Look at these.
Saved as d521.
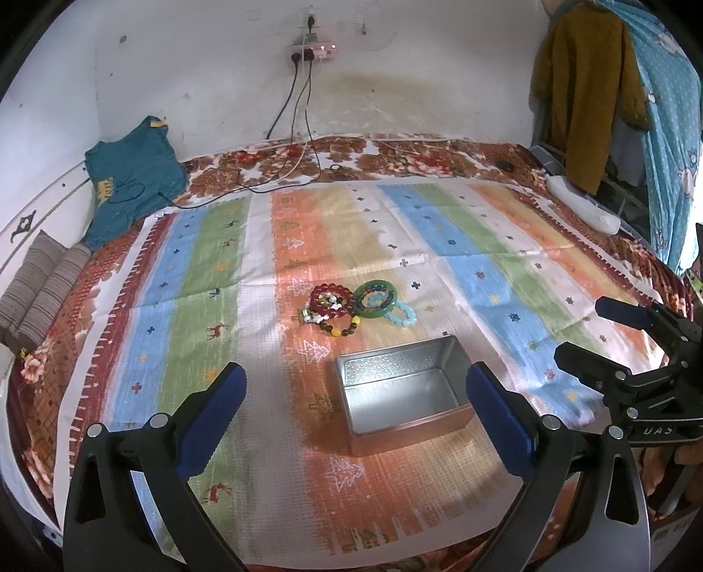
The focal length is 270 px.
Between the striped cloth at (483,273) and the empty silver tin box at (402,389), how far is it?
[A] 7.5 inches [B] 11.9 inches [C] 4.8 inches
[B] 11.9 inches
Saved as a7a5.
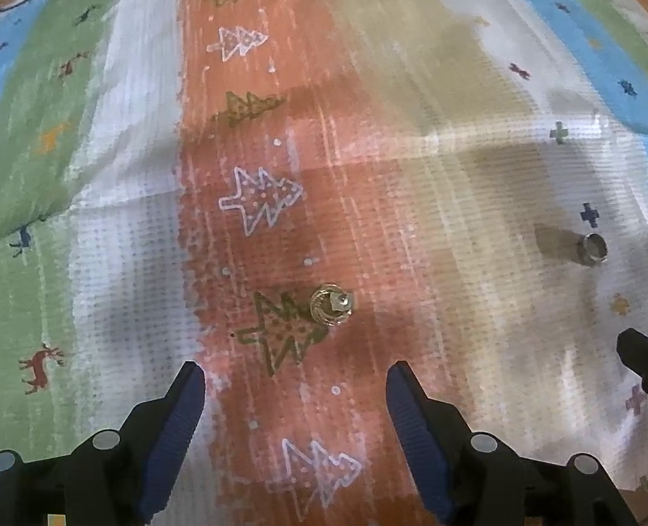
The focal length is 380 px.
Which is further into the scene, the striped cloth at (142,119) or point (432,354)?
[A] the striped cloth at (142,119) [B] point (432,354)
[A] the striped cloth at (142,119)
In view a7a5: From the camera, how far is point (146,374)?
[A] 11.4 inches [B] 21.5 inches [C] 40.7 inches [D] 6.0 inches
[D] 6.0 inches
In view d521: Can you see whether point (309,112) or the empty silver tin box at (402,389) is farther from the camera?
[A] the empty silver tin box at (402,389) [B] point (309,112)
[B] point (309,112)
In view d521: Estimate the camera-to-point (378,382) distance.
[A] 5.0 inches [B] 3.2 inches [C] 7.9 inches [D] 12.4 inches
[D] 12.4 inches
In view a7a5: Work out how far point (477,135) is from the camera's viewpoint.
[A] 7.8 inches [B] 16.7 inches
[A] 7.8 inches
